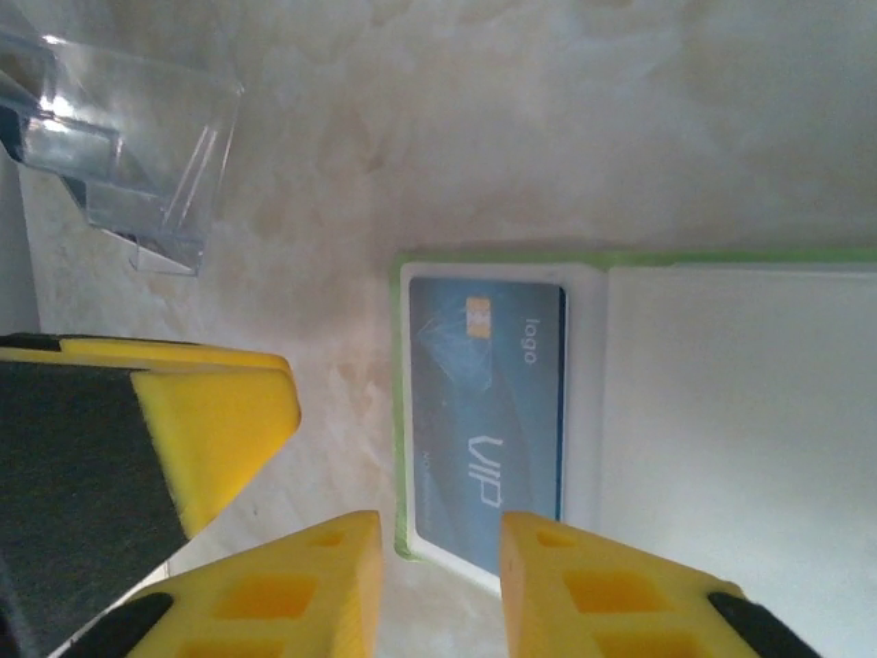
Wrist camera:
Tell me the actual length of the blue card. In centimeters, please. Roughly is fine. 9
